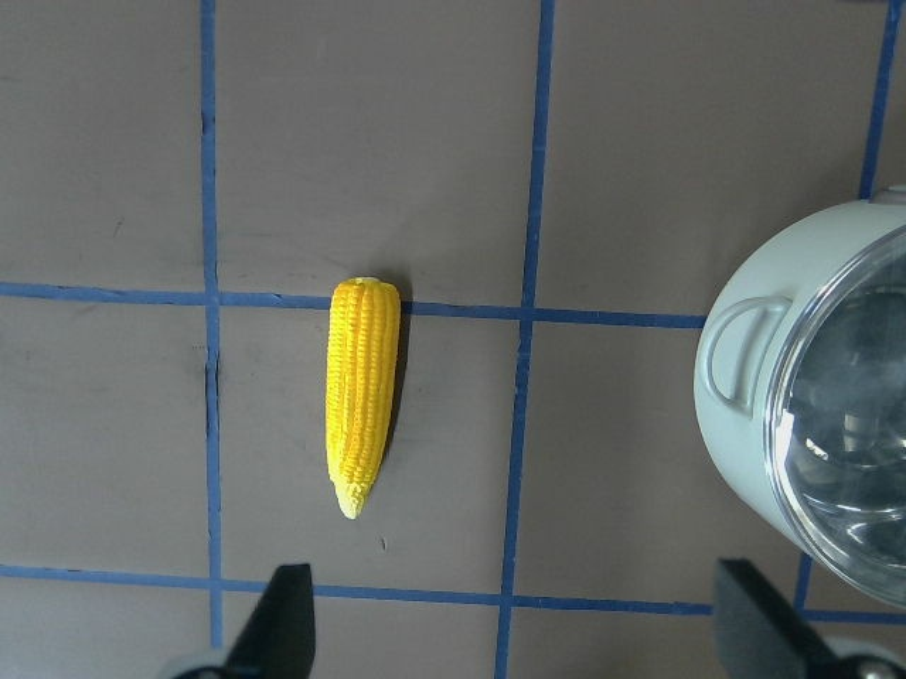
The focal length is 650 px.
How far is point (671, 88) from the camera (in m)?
0.47
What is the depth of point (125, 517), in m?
0.53
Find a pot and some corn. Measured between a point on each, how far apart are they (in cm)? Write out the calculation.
Pot: at (831, 345), depth ≈ 45.6 cm
Corn: at (363, 338), depth ≈ 45.6 cm
Difference across the image ≈ 32.7 cm
Depth difference = 45.6 − 45.6 = 0.0 cm
Straight-line distance = √(difference across the image² + depth difference²) = √(32.7² + 0.0²) = 32.7 cm
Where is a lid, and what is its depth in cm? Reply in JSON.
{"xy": [835, 418], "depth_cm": 46.1}
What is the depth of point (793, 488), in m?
0.37
